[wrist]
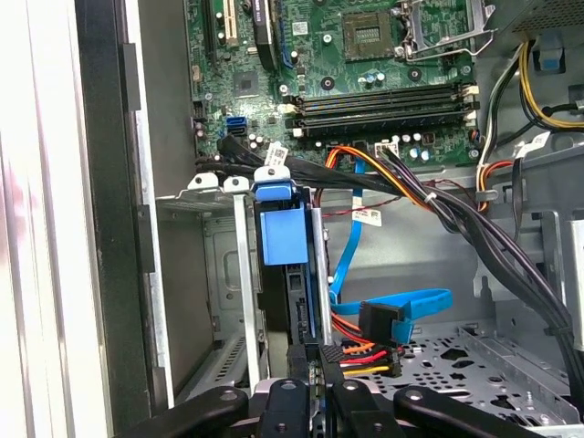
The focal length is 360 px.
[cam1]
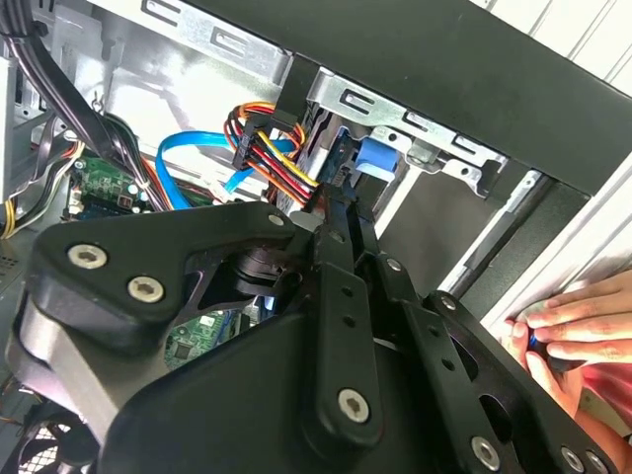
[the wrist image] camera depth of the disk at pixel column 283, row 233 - 0.176 metres.
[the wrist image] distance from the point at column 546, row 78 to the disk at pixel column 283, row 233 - 0.297 metres.
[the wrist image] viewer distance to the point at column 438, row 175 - 0.313 metres.
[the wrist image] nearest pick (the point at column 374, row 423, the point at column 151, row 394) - The point at column 374, row 423.
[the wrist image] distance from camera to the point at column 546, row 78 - 0.313 metres.
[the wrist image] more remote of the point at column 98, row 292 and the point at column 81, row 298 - The point at column 81, row 298.
